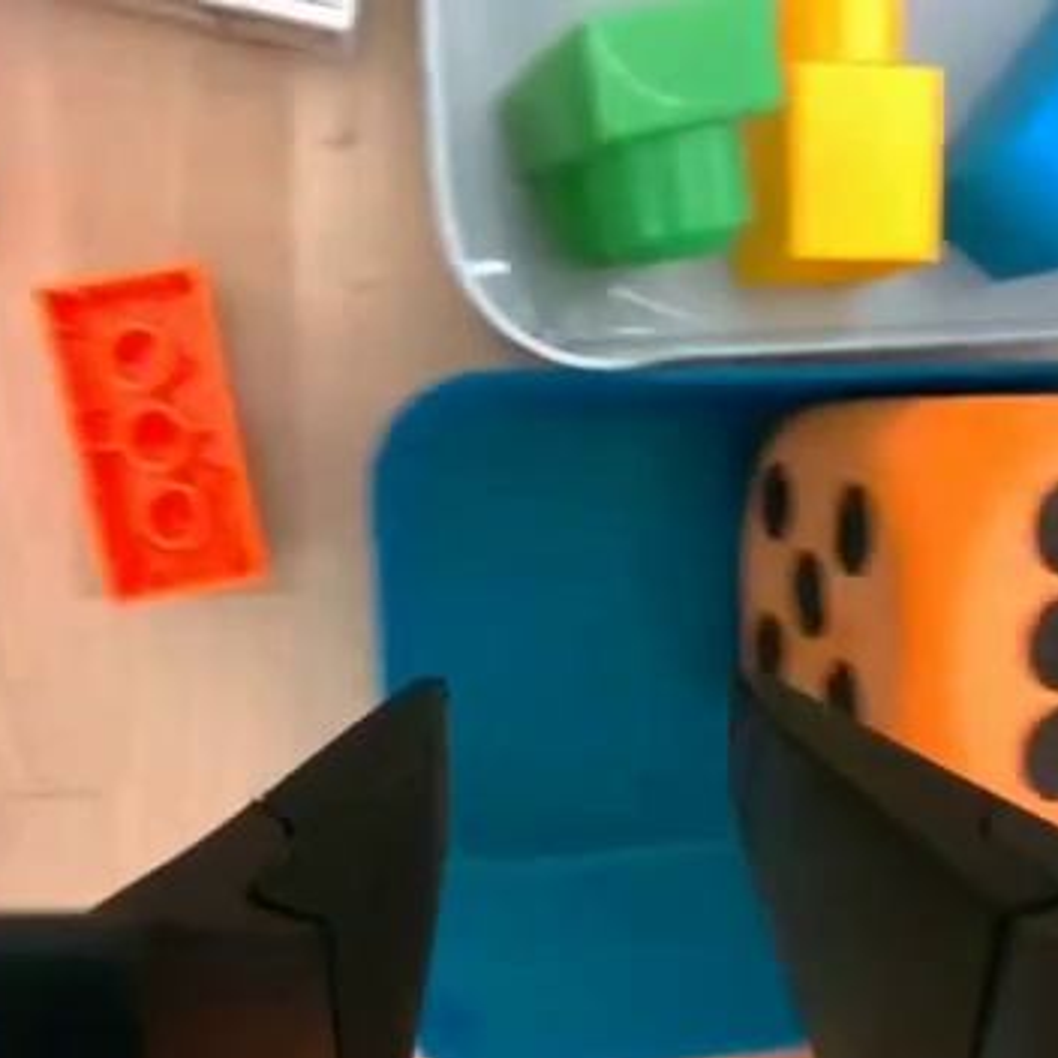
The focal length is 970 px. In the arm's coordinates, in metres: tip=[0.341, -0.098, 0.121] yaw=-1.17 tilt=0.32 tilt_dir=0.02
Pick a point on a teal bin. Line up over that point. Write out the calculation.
Teal bin: pixel (548, 572)
Going straight down, the gripper lands at: (476, 595)
Offset right in the picture ~ 0.016 m
Offset up in the picture ~ 0.005 m
Picture right, in the arm's axes = (cos(yaw), sin(yaw)) = (cos(-1.17), sin(-1.17)) = (0.390, -0.921)
Picture up, in the arm's axes = (-sin(yaw), cos(yaw)) = (0.921, 0.390)
Move = offset right * picture right + offset up * picture up = 0.016 * (0.390, -0.921) + 0.005 * (0.921, 0.390) = (0.011, -0.013) m
Target = tip + move = (0.341, -0.098) + (0.011, -0.013) = (0.352, -0.111) m
Distance to move = sqrt(0.011**2 + (-0.013)**2) = 0.017 m
Lined up already (within 0.02 m)? 0.017 < 0.02, so yes
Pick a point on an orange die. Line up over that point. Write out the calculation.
Orange die: pixel (1044, 614)
Going straight down, the gripper lands at: (476, 595)
Offset right in the picture ~ 0.084 m
Offset up in the picture ~ 0.004 m
Picture right, in the arm's axes = (cos(yaw), sin(yaw)) = (cos(-1.17), sin(-1.17)) = (0.390, -0.921)
Picture up, in the arm's axes = (-sin(yaw), cos(yaw)) = (0.921, 0.390)
Move = offset right * picture right + offset up * picture up = 0.084 * (0.390, -0.921) + 0.004 * (0.921, 0.390) = (0.036, -0.076) m
Target = tip + move = (0.341, -0.098) + (0.036, -0.076) = (0.377, -0.174) m
Distance to move = sqrt(0.036**2 + (-0.076)**2) = 0.084 m
Lined up already (within 0.02 m)? 0.084 >= 0.02, so no
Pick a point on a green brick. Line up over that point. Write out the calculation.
Green brick: pixel (638, 121)
Going straight down, the gripper lands at: (476, 595)
Offset right in the picture ~ 0.017 m
Offset up in the picture ~ 0.082 m
Picture right, in the arm's axes = (cos(yaw), sin(yaw)) = (cos(-1.17), sin(-1.17)) = (0.390, -0.921)
Picture up, in the arm's axes = (-sin(yaw), cos(yaw)) = (0.921, 0.390)
Move = offset right * picture right + offset up * picture up = 0.017 * (0.390, -0.921) + 0.082 * (0.921, 0.390) = (0.082, 0.016) m
Target = tip + move = (0.341, -0.098) + (0.082, 0.016) = (0.423, -0.082) m
Distance to move = sqrt(0.082**2 + 0.016**2) = 0.084 m
Lined up already (within 0.02 m)? 0.084 >= 0.02, so no
